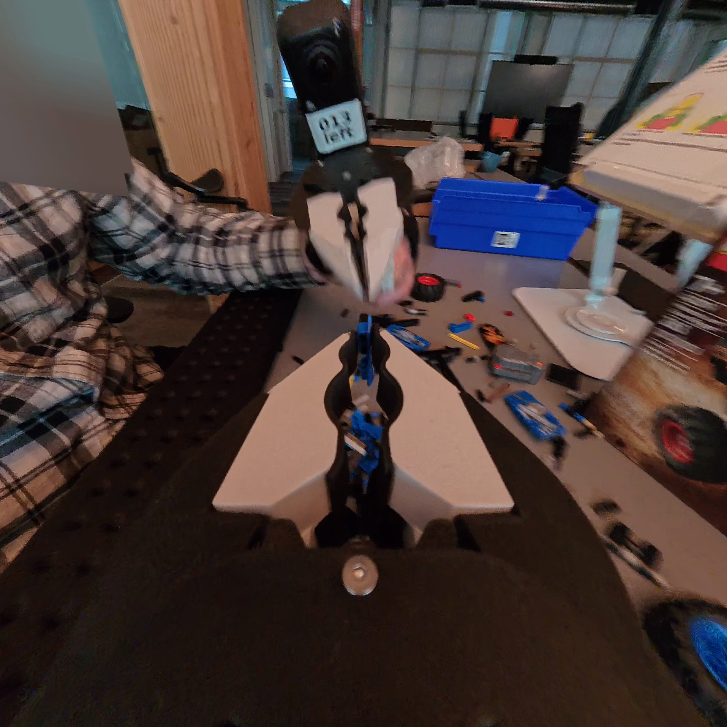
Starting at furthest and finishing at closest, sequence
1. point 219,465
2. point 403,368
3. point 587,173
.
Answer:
point 587,173
point 403,368
point 219,465

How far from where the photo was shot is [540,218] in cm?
57.0

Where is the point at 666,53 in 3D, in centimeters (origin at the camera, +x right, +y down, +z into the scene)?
(478.6, -489.0, 480.9)

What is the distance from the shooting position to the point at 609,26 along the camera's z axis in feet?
16.252

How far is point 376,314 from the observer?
1.420 feet

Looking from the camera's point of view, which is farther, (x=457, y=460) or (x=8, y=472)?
(x=8, y=472)

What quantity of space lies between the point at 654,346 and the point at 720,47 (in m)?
8.043

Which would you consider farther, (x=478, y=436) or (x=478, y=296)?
(x=478, y=296)

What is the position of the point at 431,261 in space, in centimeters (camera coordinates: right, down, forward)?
(13.3, -20.0, 59.5)

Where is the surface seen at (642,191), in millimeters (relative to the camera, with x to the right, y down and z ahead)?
(276, -171, 302)

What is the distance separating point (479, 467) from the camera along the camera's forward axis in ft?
0.235

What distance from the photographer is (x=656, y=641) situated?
6.23 inches

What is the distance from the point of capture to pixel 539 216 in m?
0.569

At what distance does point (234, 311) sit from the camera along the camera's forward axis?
381mm

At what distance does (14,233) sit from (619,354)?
0.605 m

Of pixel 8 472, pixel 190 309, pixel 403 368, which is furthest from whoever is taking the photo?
pixel 190 309

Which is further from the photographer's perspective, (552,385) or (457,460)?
(552,385)

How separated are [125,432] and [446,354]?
11.95 inches

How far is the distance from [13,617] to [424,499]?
0.228m

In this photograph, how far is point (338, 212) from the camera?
0.201 meters

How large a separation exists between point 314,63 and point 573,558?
269 mm

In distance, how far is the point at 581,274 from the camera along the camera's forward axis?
1.866 ft

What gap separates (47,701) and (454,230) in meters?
0.694
